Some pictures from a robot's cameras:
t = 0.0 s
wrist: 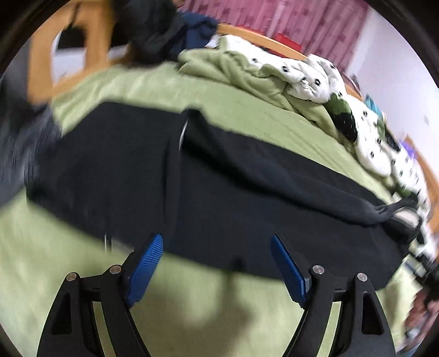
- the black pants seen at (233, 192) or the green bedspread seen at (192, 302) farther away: The black pants.
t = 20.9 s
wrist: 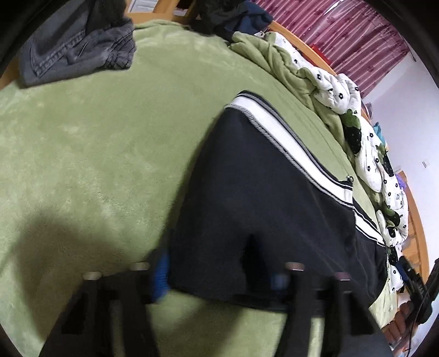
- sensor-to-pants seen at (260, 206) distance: 0.143 metres.
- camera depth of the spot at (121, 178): 0.110 metres.
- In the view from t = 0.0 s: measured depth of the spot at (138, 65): 0.492 metres.
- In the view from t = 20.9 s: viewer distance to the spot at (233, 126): 0.166 metres.
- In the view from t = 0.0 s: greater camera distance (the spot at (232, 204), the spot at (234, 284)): The spot at (232, 204).
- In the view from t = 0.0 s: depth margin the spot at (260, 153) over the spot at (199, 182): 0.072 metres.
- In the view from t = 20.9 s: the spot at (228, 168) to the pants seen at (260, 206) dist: 0.043 metres.
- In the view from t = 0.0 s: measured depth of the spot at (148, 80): 0.404 metres.
